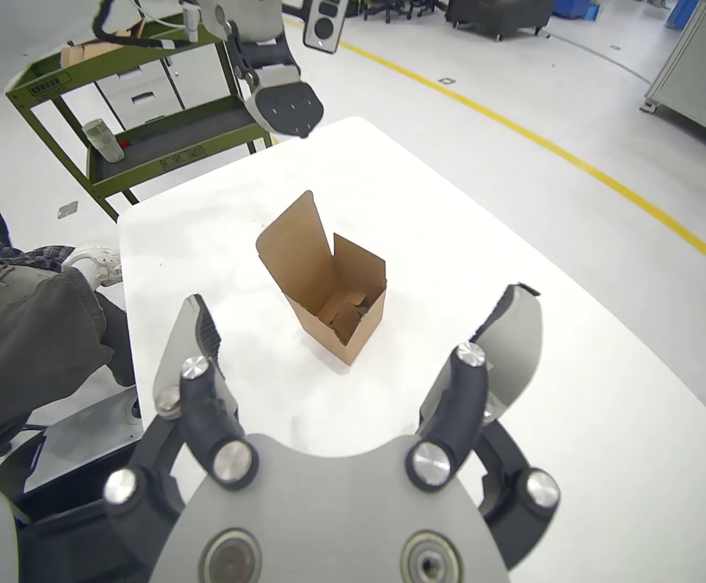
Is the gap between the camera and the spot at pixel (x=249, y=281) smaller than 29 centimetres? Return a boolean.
false
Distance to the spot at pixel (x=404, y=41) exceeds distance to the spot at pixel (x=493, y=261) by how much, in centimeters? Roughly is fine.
235 centimetres
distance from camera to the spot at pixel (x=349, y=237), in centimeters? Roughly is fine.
44 centimetres
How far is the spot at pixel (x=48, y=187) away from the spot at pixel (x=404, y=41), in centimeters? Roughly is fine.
353 centimetres
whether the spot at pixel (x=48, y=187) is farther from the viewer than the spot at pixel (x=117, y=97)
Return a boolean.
true
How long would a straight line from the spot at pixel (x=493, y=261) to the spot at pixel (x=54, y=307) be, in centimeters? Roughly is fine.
74 centimetres
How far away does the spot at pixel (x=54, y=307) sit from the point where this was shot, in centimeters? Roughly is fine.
44 centimetres
